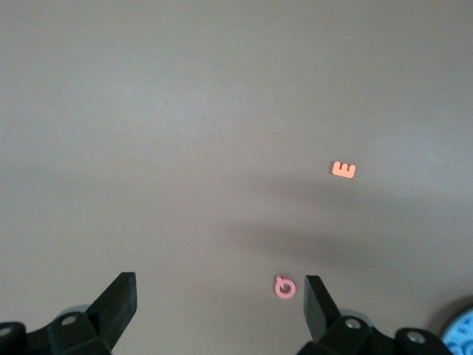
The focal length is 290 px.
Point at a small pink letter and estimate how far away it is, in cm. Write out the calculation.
Pixel: (281, 282)
Edge pixels: (275, 286), (295, 291)
Size in pixels = √((295 − 275)² + (291 − 286)²) = 21 px
True size ≈ 3.4 cm
Depth = focal length × true size ÷ size in pixels = 290 × 3.4 ÷ 21 = 47.0 cm
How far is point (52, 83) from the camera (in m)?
0.456
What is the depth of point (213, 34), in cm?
43.4
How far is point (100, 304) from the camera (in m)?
0.118
